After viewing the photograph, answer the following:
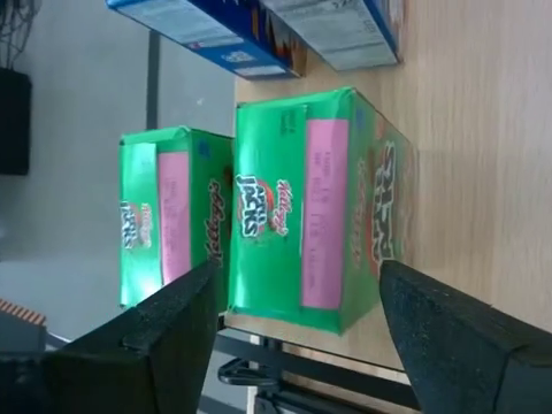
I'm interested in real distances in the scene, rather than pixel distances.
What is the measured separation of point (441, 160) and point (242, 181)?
13.4 centimetres

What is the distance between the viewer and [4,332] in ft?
7.294

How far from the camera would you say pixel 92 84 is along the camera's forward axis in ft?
6.050

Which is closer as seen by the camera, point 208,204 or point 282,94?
point 208,204

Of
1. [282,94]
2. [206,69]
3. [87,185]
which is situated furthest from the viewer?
[87,185]

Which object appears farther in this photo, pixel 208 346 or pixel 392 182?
pixel 392 182

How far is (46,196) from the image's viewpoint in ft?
6.673

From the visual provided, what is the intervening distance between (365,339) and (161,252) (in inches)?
5.70

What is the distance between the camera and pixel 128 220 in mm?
143

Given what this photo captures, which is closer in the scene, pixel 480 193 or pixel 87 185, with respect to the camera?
pixel 480 193

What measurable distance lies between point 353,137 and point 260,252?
0.044m

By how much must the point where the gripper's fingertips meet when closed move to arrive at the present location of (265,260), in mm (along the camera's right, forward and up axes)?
(-11, 4, 4)

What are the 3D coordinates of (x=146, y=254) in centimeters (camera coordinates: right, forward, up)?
(-4.9, 13.9, -1.8)

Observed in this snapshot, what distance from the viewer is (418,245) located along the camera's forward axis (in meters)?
0.211

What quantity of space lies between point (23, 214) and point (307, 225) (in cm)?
253.1

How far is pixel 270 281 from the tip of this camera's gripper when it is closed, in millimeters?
10

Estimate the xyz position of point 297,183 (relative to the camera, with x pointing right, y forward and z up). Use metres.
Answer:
(0.006, 0.110, 0.007)

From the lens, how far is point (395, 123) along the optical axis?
21.7 centimetres

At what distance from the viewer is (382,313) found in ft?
0.721

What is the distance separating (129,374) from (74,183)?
7.018 feet

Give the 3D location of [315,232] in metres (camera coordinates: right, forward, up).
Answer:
(0.011, 0.108, -0.007)

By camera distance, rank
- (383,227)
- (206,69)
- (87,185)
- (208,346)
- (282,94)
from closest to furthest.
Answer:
(208,346), (383,227), (282,94), (206,69), (87,185)

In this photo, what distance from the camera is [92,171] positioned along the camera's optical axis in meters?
1.846

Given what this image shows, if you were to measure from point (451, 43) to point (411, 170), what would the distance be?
2.87 inches

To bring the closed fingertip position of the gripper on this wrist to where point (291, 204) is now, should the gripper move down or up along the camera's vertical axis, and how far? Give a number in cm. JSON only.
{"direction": "up", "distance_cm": 2.1}

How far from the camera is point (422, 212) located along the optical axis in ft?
0.688

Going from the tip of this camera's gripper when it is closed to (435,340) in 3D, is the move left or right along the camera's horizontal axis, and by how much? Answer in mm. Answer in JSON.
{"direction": "right", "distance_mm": 26}
